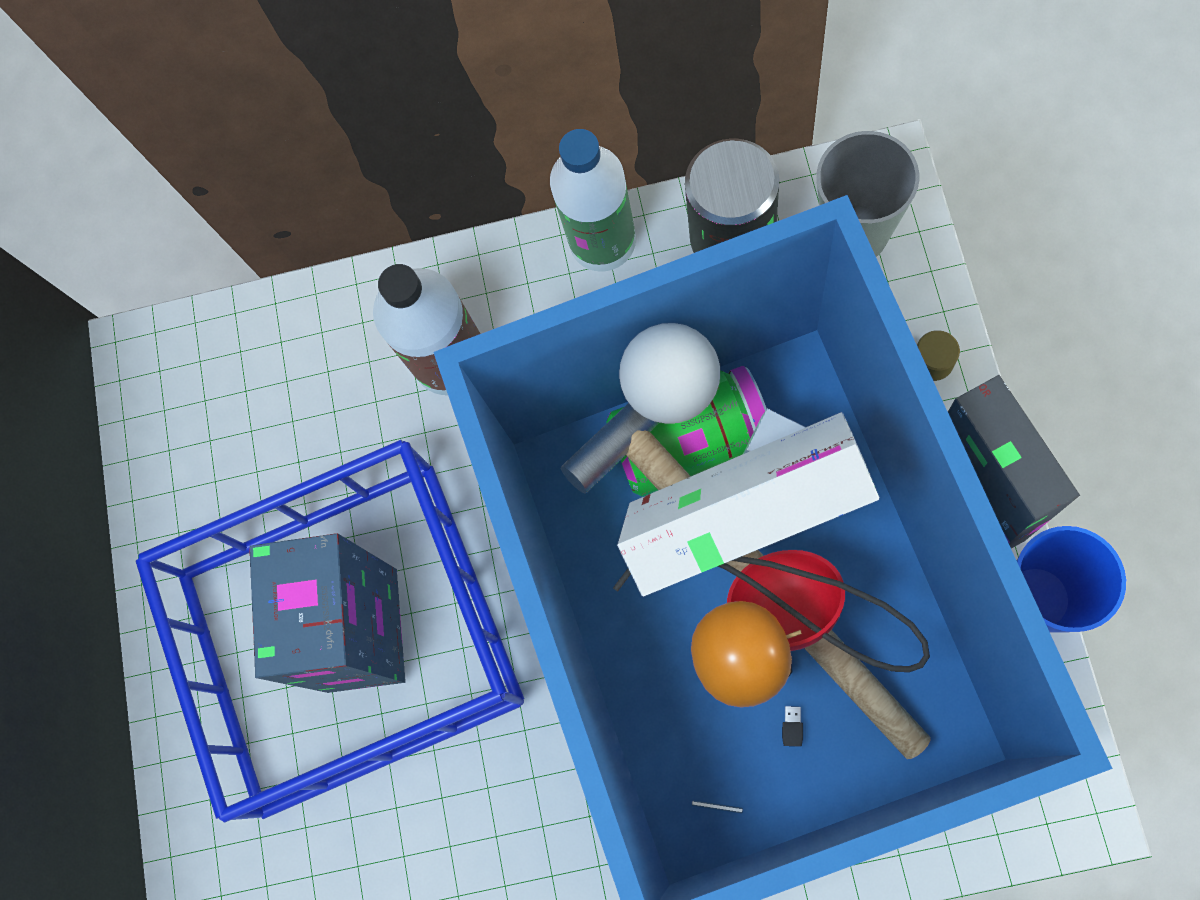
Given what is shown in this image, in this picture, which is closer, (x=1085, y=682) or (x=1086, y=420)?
(x=1085, y=682)

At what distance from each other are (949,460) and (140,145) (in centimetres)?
101.5

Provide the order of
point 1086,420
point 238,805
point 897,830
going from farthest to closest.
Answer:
point 1086,420
point 238,805
point 897,830

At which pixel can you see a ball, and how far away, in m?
(669, 373), 0.855 m

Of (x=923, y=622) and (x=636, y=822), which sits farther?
(x=923, y=622)

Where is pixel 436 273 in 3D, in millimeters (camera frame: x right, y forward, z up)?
(-127, 969, 137)

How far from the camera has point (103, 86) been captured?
4.213 ft

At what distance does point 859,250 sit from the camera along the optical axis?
0.833 meters

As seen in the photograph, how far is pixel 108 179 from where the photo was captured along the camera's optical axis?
1.915 metres

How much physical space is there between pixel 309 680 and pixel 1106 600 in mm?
579

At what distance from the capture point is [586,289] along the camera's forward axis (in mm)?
1085

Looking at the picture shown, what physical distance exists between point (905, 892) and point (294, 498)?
1.815 ft

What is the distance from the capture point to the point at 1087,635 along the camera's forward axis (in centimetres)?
158.9

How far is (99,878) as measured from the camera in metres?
0.930

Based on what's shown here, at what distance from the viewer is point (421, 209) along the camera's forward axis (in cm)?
167.1

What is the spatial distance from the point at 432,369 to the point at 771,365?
28.2 cm

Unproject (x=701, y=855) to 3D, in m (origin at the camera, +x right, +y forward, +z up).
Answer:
(0.078, 0.954, -0.310)

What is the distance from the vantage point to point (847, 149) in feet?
3.257
